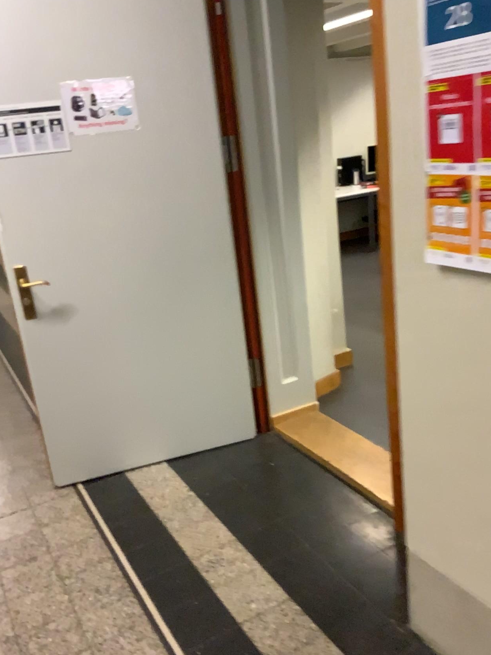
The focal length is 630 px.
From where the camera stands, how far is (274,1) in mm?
2933

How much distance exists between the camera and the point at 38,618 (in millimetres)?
2214

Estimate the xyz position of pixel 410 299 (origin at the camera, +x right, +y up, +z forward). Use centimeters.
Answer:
(42, 7, 159)

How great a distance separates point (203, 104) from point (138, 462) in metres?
1.73

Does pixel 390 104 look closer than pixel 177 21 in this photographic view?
Yes

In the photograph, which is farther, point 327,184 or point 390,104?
point 327,184

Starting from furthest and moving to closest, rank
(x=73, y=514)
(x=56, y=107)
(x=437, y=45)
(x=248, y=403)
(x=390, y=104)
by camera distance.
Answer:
(x=248, y=403) → (x=73, y=514) → (x=56, y=107) → (x=390, y=104) → (x=437, y=45)

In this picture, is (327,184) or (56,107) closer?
(56,107)

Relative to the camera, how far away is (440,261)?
1.44m

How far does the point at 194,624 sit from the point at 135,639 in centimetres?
19

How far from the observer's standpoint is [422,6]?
4.32ft

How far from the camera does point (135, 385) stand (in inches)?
120

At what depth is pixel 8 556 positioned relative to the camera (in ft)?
8.46

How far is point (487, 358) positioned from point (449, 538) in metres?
0.57

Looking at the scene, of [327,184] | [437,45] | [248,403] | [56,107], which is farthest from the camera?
[327,184]

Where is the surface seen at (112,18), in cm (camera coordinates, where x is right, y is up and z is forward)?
(-55, 127, 260)

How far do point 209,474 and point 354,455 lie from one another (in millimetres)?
688

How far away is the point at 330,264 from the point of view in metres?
3.79

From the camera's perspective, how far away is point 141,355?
3.02 meters

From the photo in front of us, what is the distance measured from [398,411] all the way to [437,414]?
0.47ft

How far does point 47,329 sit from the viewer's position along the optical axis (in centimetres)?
287

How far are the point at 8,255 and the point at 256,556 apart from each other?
5.32 feet

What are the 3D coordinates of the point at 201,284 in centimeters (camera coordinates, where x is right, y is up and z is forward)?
(-21, 20, 302)
